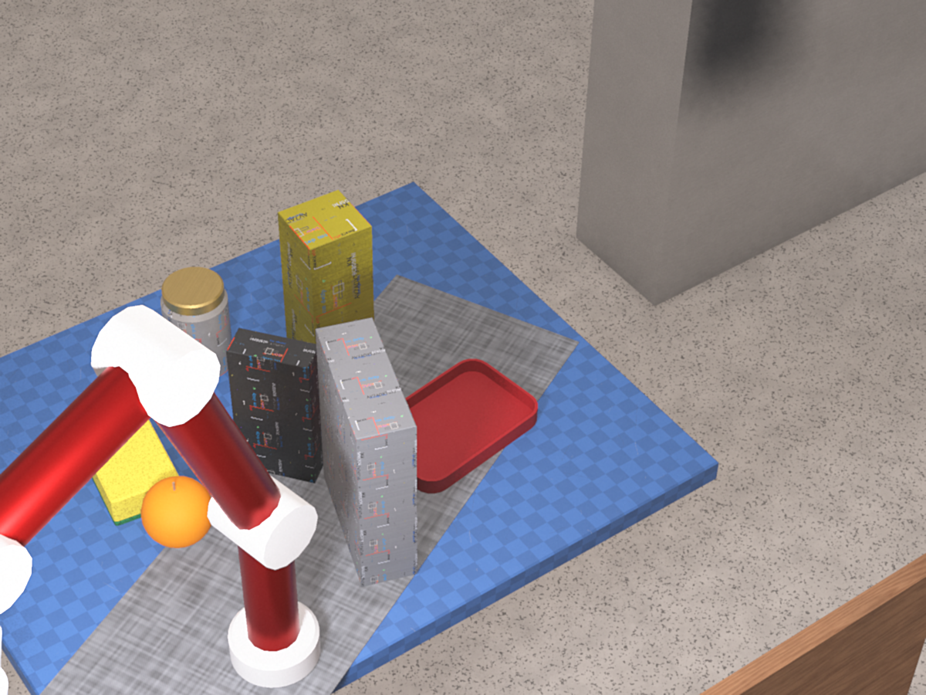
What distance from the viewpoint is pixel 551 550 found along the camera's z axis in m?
1.804

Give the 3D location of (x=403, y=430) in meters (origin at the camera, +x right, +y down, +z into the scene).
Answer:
(-0.055, 0.076, 1.627)

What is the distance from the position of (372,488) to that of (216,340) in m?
0.348

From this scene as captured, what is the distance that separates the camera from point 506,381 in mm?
1951

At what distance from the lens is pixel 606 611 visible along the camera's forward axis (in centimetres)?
270.6

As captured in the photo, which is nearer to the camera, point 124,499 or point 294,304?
point 124,499

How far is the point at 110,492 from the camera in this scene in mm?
1799

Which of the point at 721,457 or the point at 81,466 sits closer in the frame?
the point at 81,466

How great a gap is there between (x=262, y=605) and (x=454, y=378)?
44.4 cm

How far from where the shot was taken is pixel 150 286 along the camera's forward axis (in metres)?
3.219

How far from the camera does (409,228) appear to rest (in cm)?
216.3

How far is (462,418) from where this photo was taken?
192.9 centimetres

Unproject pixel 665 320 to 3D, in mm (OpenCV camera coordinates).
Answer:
(361, -47, 3175)

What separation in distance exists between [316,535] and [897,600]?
1.893ft

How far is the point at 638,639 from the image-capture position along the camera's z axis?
8.754ft

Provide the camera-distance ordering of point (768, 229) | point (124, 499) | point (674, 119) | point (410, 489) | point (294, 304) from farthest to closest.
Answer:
point (768, 229)
point (674, 119)
point (294, 304)
point (124, 499)
point (410, 489)

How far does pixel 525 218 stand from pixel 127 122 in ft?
2.753
